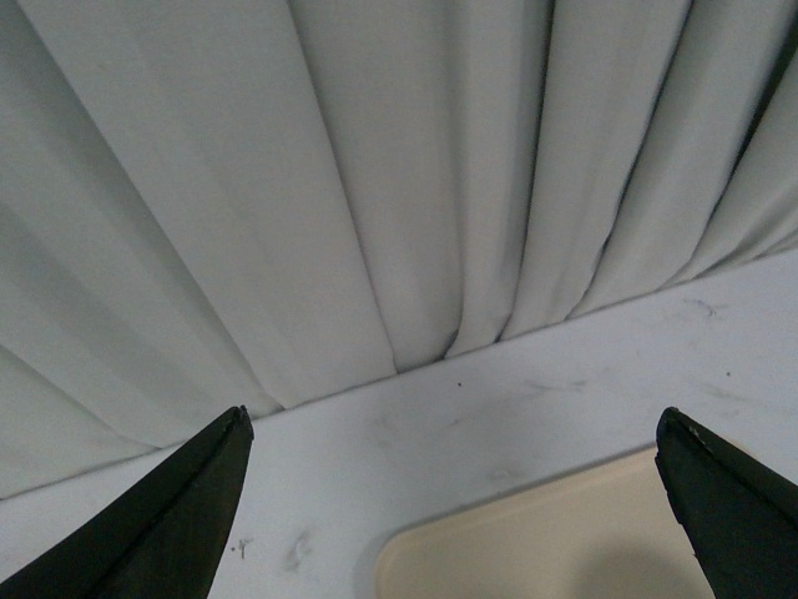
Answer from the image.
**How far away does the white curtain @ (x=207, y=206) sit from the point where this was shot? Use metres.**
0.263 metres or so.

